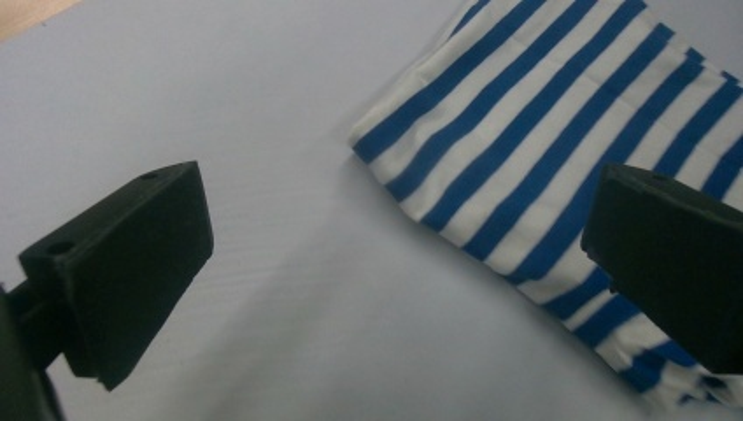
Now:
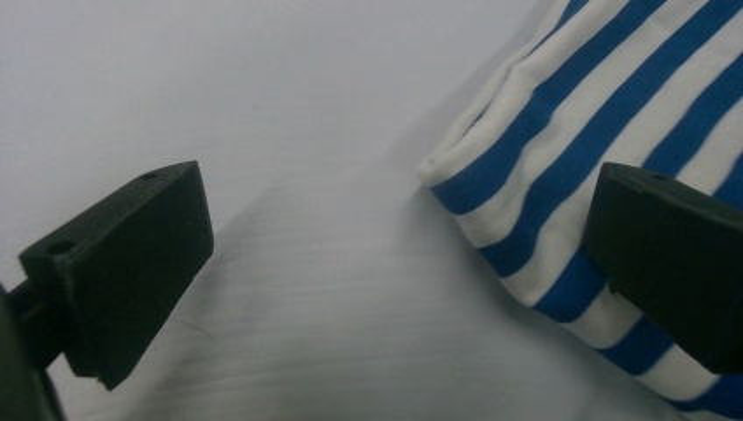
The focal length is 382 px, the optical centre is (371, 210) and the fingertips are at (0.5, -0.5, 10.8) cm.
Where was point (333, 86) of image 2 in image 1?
[291, 87]
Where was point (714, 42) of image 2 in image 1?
[551, 55]
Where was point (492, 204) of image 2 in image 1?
[388, 153]
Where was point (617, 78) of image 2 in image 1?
[487, 77]
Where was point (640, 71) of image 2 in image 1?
[503, 73]
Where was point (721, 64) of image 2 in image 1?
[555, 68]
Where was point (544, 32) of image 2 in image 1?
[437, 46]
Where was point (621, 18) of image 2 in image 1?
[489, 37]
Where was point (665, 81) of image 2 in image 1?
[518, 80]
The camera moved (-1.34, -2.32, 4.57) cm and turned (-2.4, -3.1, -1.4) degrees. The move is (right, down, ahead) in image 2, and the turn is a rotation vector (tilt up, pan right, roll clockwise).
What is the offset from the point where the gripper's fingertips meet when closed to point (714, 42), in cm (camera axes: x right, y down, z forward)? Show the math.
In image 1: (551, 55)
Lens distortion: small
Without the rotation = (551, 55) rotated by (2.4, 3.1, 1.4) degrees = (585, 36)
Parallax in x = 585 - 714 = -129 px
Pixels from centre = 585 - 371 = 214 px
Depth = (focal length · move right - pixels from centre · move ahead) / parallax = (382 · (-1.34) - 214 · 4.57) / (-129) = (-511.88 - 977.98) / (-129) = -1489.86 / (-129) = 11.5 cm
Right of the camera = (x - centre x) · depth / focal length = (714 - 371) · 11.5 / 382 = 10.3 cm
Down from the camera = (y - centre y) · depth / focal length = (42 - 210) · 11.5 / 382 = -5.1 cm
Offset = (right, down, depth) - fingertips = (10.3, -5.1, 11.5) - (0.5, -0.5, 10.8) = (9.8, -4.6, 0.7) cm
Is that point where the fingertips would close? no
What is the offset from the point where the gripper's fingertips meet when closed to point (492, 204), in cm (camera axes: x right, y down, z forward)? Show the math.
In image 1: (388, 153)
Lens distortion: small
Without the rotation = (388, 153) rotated by (2.4, 3.1, 1.4) degrees = (411, 137)
Parallax in x = 411 - 492 = -81 px
Pixels from centre = 411 - 371 = 40 px
Depth = (focal length · move right - pixels from centre · move ahead) / parallax = (382 · (-1.34) - 40 · 4.57) / (-81) = (-511.88 - 182.8) / (-81) = -694.68 / (-81) = 8.6 cm
Right of the camera = (x - centre x) · depth / focal length = (492 - 371) · 8.6 / 382 = 2.7 cm
Down from the camera = (y - centre y) · depth / focal length = (204 - 210) · 8.6 / 382 = -0.1 cm
Offset = (right, down, depth) - fingertips = (2.7, -0.1, 8.6) - (0.5, -0.5, 10.8) = (2.2, 0.4, -2.2) cm
Is that point where the fingertips would close? maybe
